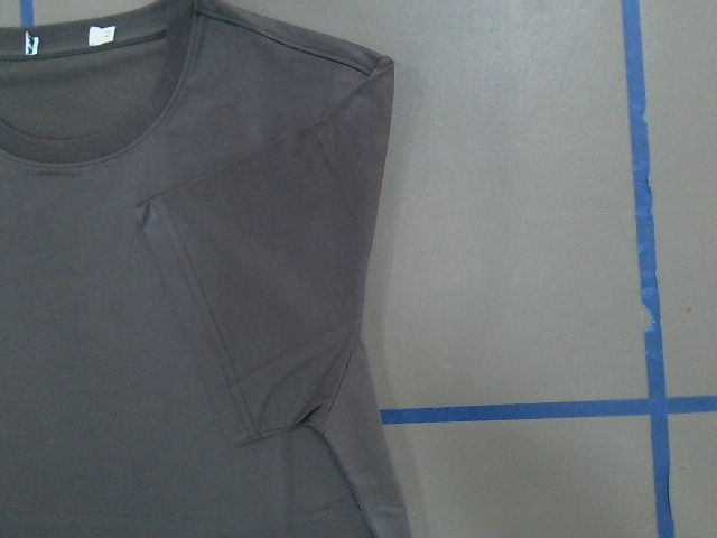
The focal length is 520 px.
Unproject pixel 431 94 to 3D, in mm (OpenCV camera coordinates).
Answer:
(46, -110, 329)

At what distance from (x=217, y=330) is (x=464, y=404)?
0.168 meters

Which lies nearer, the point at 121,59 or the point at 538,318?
the point at 538,318

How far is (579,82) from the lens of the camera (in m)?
0.316

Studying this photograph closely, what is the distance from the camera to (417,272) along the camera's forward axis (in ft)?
1.088

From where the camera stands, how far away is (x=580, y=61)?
0.315 metres

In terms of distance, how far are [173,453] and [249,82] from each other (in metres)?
0.255

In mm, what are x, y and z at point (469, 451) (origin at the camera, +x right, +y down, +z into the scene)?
(70, 116, 328)

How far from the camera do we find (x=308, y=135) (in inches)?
13.32

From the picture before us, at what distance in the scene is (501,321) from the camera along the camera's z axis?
324 millimetres

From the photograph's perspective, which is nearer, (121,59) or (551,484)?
(551,484)

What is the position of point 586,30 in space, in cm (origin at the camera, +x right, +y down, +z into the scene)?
(13.8, -14.4, 31.5)

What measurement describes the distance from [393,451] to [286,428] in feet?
0.235

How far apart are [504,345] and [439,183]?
0.361 feet

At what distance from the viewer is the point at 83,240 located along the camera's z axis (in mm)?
362

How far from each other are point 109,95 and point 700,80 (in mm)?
380

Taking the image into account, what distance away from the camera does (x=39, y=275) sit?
1.204 feet

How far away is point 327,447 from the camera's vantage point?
0.339 metres

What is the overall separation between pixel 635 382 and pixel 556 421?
53mm

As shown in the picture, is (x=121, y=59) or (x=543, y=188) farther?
(x=121, y=59)

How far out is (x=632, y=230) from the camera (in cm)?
31.2
